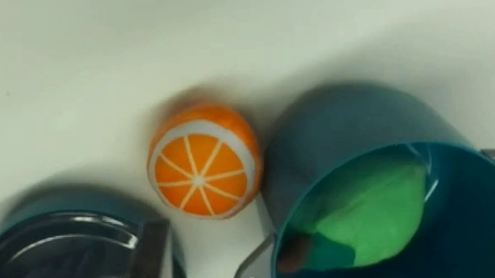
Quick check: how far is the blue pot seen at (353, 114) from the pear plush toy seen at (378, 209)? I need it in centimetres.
4 centimetres.

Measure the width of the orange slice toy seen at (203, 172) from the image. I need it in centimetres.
5 centimetres.

